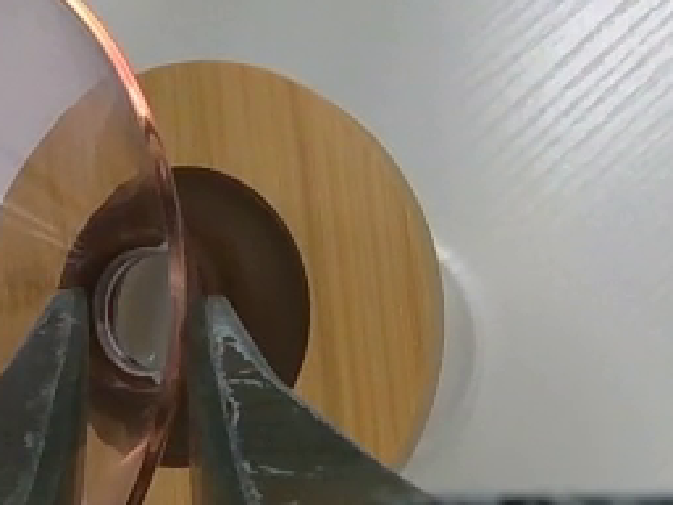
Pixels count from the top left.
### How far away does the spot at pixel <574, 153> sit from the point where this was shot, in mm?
about 351 millimetres

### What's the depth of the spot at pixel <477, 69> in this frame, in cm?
about 36.5 centimetres

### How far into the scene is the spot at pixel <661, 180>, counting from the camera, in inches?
about 13.4 inches

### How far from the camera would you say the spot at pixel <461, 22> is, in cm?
about 37.0 centimetres

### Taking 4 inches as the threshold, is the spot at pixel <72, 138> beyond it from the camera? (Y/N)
Y

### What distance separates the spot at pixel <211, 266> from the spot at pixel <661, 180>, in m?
about 0.175 metres

